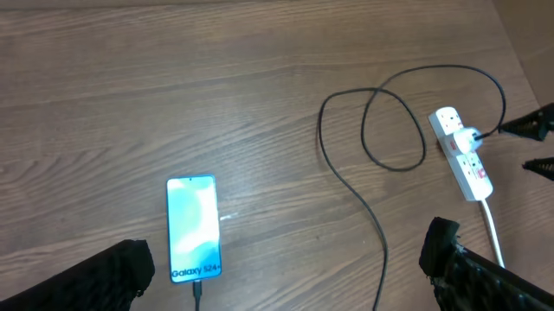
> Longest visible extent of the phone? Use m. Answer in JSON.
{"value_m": 0.159}
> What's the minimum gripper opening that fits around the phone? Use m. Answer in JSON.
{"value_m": 0.075}
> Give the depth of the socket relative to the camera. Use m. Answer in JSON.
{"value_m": 0.595}
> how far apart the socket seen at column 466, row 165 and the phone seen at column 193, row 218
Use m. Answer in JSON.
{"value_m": 0.561}
